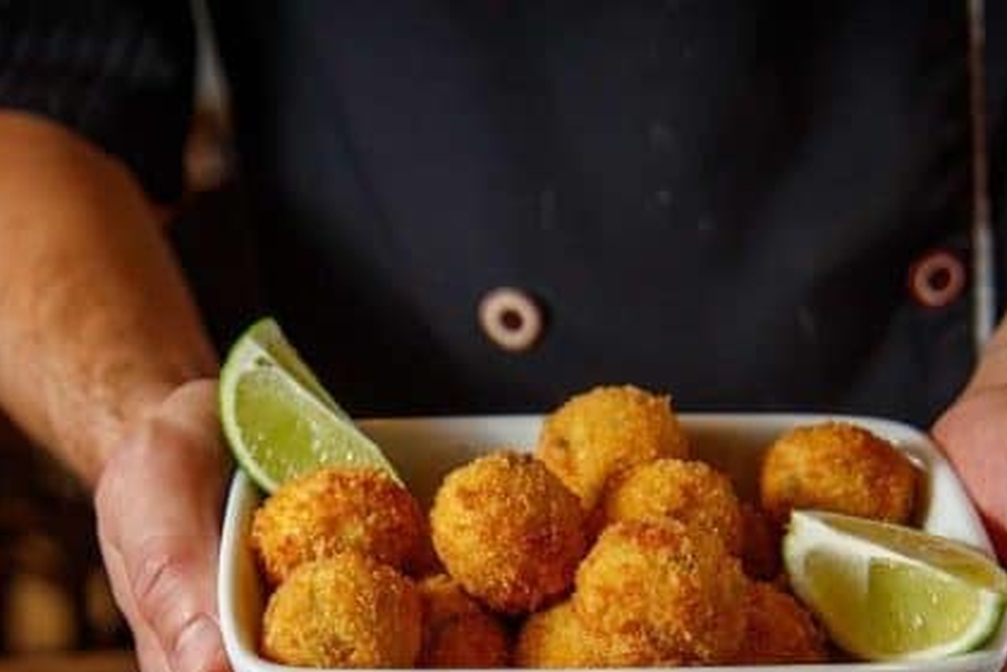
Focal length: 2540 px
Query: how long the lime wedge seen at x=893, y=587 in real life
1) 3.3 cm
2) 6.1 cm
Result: 2
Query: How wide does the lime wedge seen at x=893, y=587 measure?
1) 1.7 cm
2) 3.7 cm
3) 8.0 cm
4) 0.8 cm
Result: 2
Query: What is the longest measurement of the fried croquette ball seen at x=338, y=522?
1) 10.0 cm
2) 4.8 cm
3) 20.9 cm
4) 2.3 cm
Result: 2
